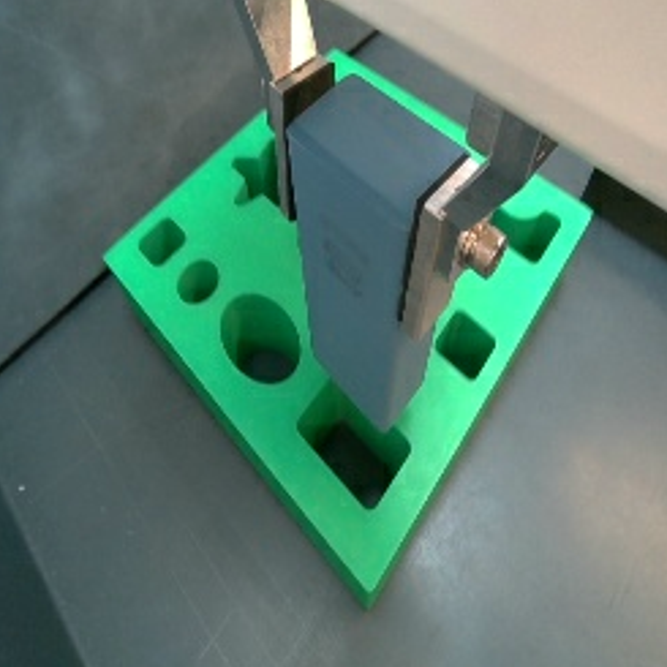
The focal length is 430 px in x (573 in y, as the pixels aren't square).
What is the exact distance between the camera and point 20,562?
241 mm

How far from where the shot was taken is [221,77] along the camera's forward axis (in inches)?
14.84

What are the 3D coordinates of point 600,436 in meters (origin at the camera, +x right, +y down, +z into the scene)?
(0.167, 0.049, 0.265)

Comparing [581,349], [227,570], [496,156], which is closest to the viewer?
[496,156]

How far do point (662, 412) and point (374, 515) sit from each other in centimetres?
20.4

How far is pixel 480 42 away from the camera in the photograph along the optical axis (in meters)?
0.068

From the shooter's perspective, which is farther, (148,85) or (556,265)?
(148,85)

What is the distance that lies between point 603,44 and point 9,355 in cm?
37.0

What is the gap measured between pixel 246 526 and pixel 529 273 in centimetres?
20.5

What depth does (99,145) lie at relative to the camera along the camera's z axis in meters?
0.328

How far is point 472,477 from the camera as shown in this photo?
0.259 meters

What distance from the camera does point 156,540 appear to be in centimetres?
25.2

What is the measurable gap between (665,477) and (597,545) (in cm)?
5.7

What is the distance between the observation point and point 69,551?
0.827 ft

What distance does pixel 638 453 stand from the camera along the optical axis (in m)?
0.260

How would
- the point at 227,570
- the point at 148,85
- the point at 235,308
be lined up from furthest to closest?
the point at 148,85
the point at 235,308
the point at 227,570

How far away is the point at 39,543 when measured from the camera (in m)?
0.255

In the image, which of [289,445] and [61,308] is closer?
[289,445]

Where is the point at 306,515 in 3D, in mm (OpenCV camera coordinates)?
(-13, 66, 205)

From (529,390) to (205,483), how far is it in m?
0.214

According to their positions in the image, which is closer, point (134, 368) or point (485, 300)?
point (485, 300)

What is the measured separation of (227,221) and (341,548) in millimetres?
175

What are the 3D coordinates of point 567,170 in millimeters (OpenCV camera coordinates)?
(201, -105, 363)
